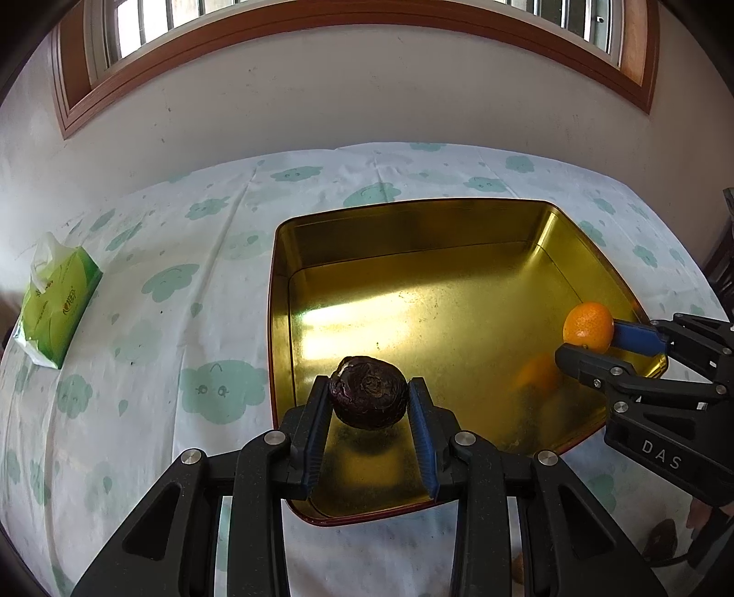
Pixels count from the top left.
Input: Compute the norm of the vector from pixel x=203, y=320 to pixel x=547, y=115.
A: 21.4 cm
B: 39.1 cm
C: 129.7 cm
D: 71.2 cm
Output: D
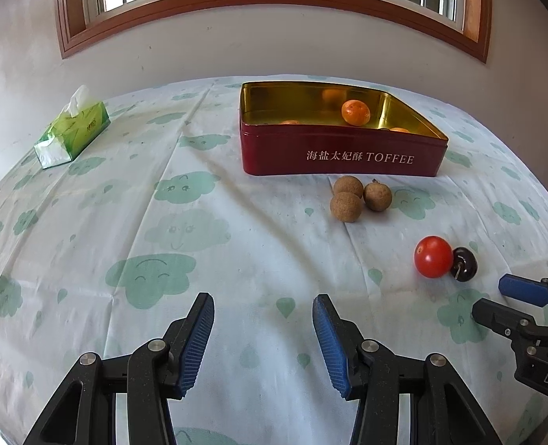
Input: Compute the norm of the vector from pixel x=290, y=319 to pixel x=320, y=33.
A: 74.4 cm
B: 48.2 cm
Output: A
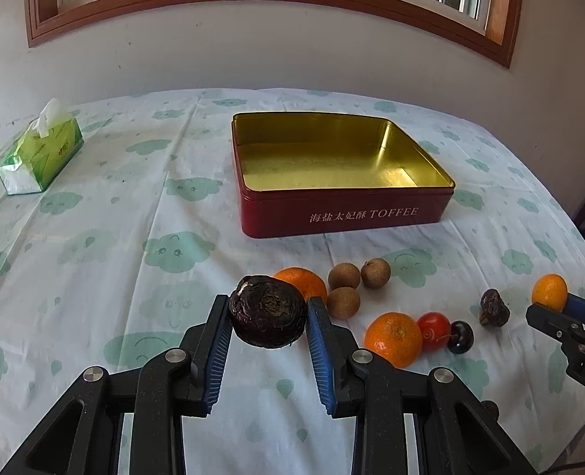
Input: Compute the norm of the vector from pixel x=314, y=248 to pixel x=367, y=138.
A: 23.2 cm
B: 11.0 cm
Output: A
